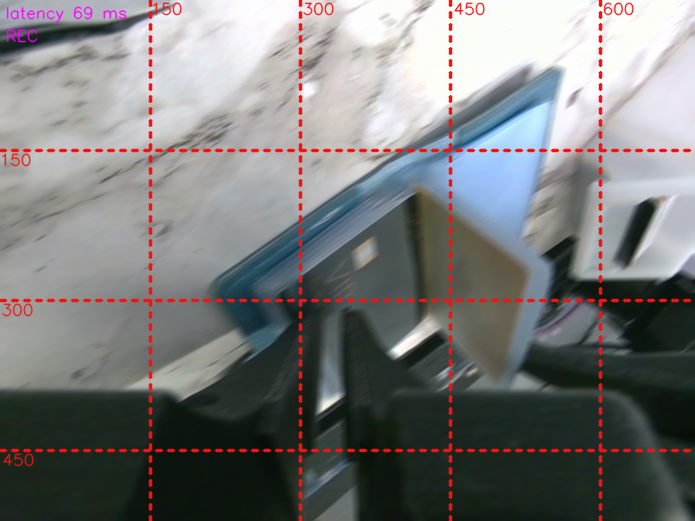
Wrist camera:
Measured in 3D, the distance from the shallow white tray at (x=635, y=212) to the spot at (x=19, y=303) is 12.1 inches.
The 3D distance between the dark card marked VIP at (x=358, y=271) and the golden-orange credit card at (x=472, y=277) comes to 1.6 inches.
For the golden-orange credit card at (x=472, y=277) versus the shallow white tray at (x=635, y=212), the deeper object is the shallow white tray.
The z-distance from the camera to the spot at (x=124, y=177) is 3.7 inches.
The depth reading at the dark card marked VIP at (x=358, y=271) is 6.1 inches.
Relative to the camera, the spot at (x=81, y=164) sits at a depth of 3.4 inches.
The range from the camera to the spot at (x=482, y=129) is 6.2 inches.
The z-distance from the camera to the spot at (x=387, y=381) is 3.3 inches.
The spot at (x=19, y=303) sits 3.7 inches from the camera.
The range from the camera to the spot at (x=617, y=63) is 9.1 inches.
